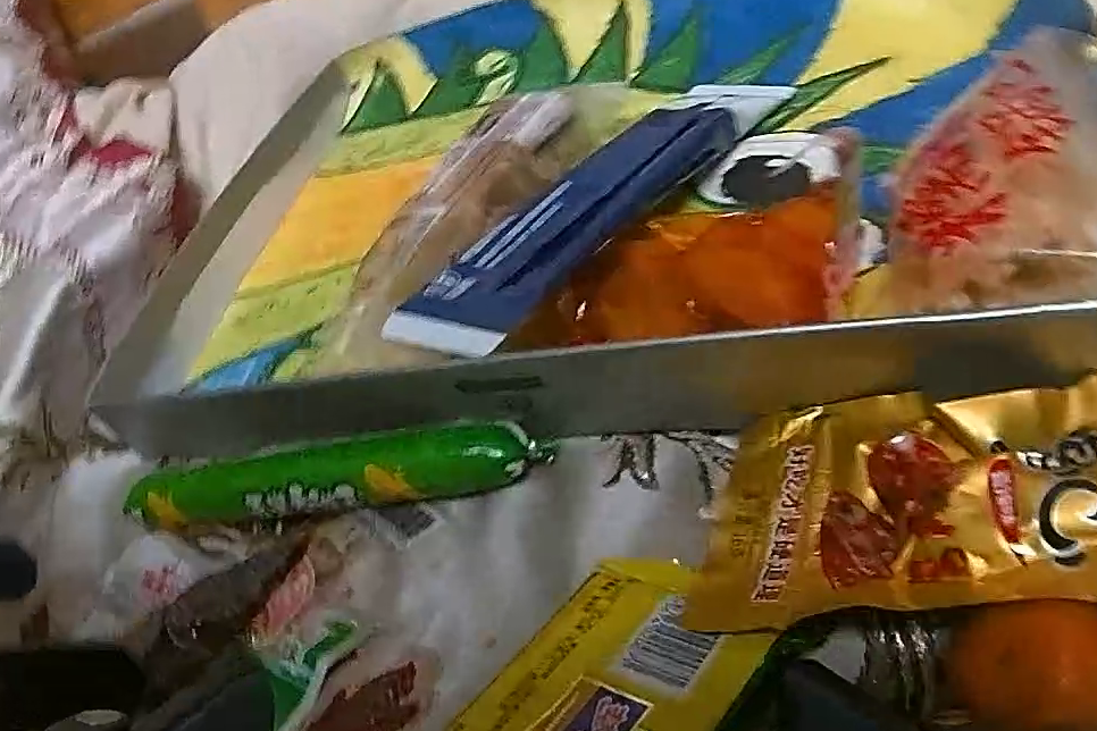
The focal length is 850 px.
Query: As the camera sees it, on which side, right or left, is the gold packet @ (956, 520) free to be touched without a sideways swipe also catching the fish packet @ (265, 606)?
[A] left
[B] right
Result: B
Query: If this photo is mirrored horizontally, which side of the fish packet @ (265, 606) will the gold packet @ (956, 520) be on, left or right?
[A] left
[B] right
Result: A
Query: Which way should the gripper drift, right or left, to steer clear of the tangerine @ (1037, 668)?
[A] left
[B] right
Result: A
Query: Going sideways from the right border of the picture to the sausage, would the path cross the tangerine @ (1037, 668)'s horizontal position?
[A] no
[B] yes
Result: B
